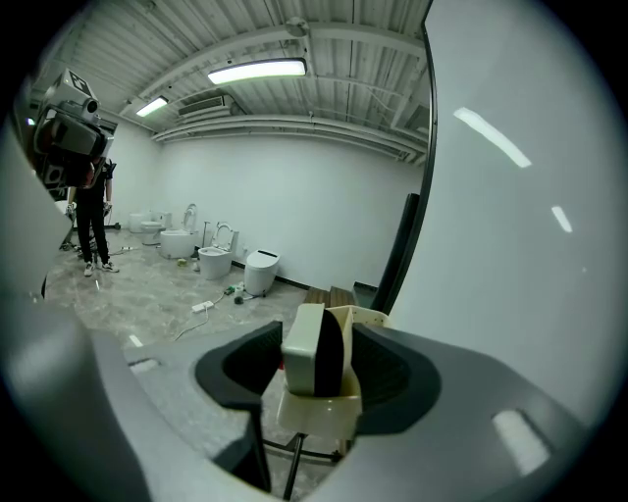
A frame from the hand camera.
1. Which is closer: the point at (187, 297), the point at (235, 167)?
Going with the point at (187, 297).
2. distance from camera to the point at (196, 200)?
Approximately 2.52 metres.
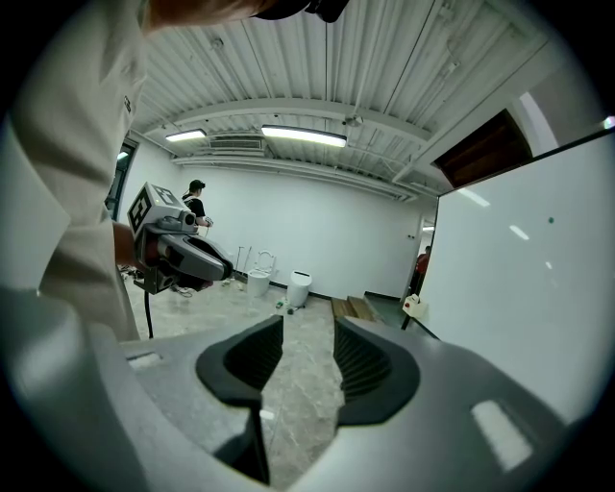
3. Which is closer: the eraser seen at (415, 306), the point at (395, 317)?
Going with the eraser seen at (415, 306).
4. distance from camera to the point at (306, 135)?
Approximately 1.67 metres.
